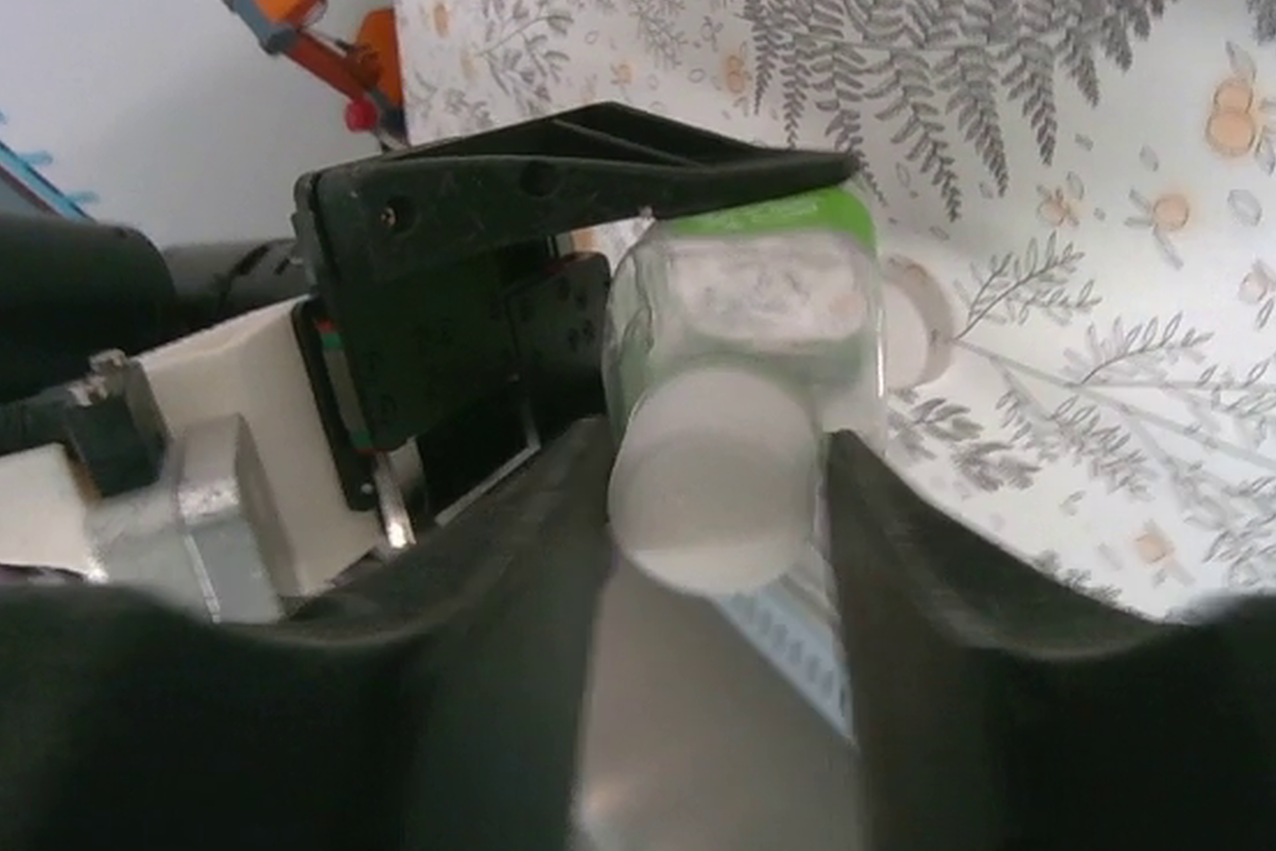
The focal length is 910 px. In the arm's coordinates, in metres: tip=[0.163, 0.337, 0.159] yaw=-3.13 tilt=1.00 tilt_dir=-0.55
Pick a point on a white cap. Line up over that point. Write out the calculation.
White cap: pixel (713, 489)
Where the gripper would land: (1173, 268)
Error right in the image ≈ 0.011 m (measured parallel to the ground, though from here the point appears left of the landing spot)
Error up in the image ≈ 0.000 m
Image right, in the arm's axes = (cos(yaw), sin(yaw)) = (cos(-3.13), sin(-3.13)) = (-1.000, -0.012)
Image up, in the arm's axes = (-sin(yaw), cos(yaw)) = (0.012, -1.000)
Move = error right × image right + error up × image up = 0.011 × (-1.000, -0.012) + 0.000 × (0.012, -1.000) = (-0.011, 0.000) m
Goal = tip + move = (0.163, 0.337) + (-0.011, 0.000) = (0.152, 0.337) m
Length of the move = √((-0.011)² + 0.000²) = 0.011 m
Already lined up (within 0.02 m)? 0.011 < 0.02, so yes
